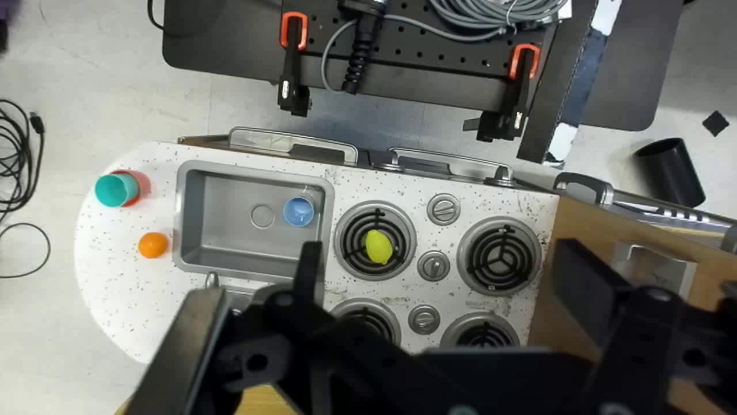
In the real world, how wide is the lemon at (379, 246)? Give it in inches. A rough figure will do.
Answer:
2 inches.
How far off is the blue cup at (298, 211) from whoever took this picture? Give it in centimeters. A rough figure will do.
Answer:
67 centimeters.
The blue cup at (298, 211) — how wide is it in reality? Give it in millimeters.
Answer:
48 millimeters.
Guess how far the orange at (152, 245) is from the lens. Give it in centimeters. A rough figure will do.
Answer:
65 centimeters.
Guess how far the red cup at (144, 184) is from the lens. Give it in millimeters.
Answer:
673 millimeters.
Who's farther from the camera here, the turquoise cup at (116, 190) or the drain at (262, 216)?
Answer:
The drain.
